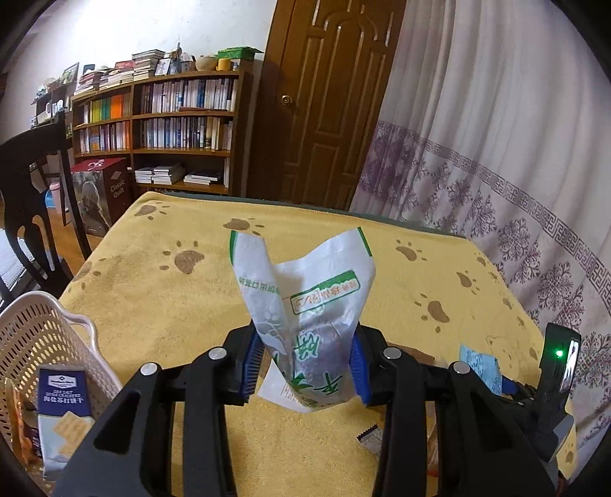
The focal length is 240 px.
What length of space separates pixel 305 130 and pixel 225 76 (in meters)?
0.661

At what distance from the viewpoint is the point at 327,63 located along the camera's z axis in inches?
46.32

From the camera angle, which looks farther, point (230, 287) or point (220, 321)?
point (230, 287)

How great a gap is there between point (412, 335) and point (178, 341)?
273mm

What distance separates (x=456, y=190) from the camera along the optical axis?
0.756 m

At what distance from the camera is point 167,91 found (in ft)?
3.615

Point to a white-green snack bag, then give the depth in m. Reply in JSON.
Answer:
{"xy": [306, 325], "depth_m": 0.093}

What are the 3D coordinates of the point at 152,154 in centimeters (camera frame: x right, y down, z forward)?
(-114.2, -72.1, 140.3)

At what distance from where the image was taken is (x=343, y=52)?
112.3 centimetres

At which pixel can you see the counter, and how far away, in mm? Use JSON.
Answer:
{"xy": [172, 306], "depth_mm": 227}

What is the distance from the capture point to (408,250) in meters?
0.422

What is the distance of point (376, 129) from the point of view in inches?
49.01

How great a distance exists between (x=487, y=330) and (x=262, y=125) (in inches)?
63.84

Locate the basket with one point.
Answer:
(46, 337)

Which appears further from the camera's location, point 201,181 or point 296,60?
point 201,181

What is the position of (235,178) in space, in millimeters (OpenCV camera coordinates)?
(-464, -491, 1521)

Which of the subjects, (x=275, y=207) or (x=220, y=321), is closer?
(x=220, y=321)

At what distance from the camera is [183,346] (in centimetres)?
19.7

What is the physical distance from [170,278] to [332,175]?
60.92 inches

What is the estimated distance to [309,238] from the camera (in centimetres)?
38.9
